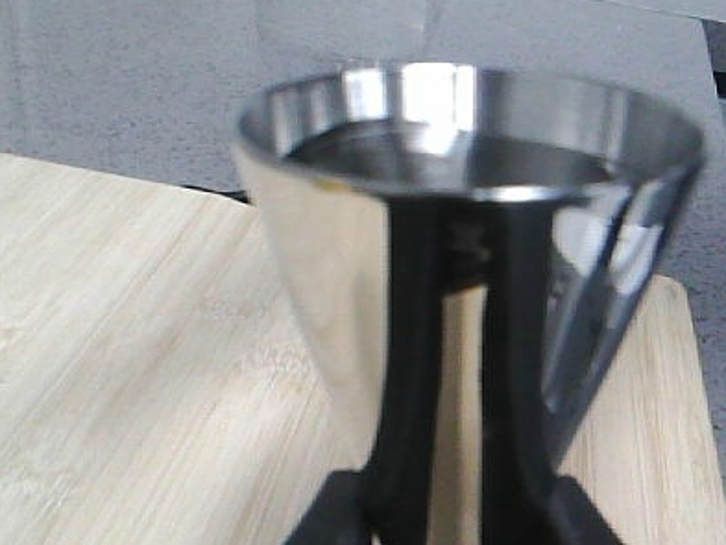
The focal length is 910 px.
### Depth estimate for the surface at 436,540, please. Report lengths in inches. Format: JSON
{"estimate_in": 3.9}

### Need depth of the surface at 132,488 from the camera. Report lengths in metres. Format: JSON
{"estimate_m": 0.226}

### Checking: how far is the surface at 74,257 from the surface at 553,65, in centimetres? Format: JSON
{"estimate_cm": 36.4}

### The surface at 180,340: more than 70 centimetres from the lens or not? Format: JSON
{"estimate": false}

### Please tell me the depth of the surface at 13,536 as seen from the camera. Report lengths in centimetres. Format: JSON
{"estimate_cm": 21.2}

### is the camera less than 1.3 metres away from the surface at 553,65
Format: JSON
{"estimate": true}

